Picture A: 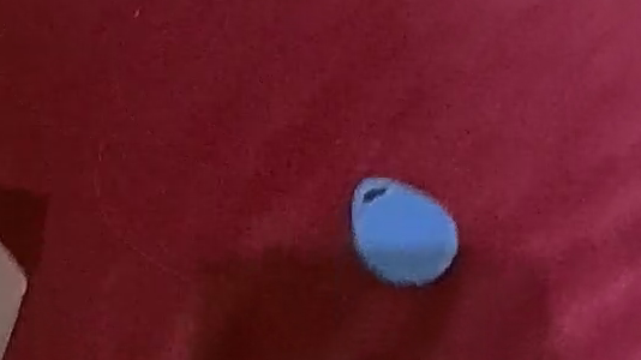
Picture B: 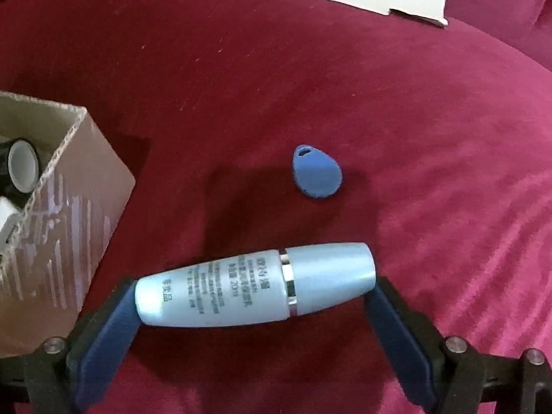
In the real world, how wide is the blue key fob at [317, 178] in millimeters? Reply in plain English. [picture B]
The blue key fob at [317, 178] is roughly 30 millimeters across.
